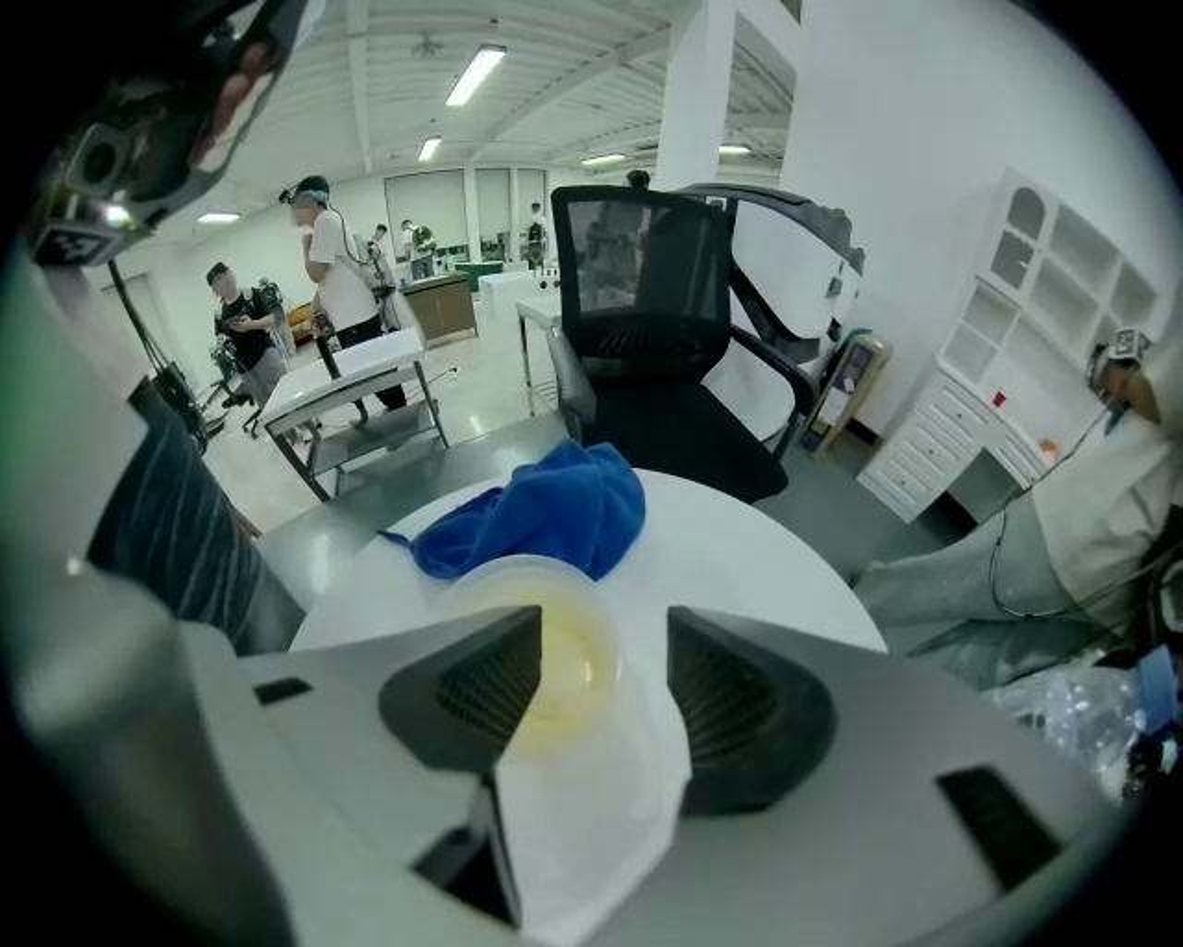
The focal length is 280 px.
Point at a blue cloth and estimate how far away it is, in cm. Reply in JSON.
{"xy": [544, 518], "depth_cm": 19.9}
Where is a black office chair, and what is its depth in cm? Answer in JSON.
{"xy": [677, 352], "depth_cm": 73.1}
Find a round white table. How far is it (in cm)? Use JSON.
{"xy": [760, 555], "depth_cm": 21.7}
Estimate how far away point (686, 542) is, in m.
0.225
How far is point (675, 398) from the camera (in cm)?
77.3
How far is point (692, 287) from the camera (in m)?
0.641
